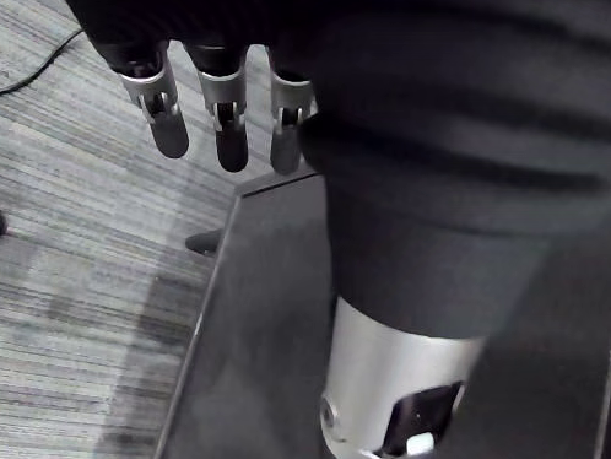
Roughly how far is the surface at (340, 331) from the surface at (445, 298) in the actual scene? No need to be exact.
About 3 cm

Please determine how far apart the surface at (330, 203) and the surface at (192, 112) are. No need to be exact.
About 61 cm

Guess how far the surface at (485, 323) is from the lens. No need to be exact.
About 7 cm

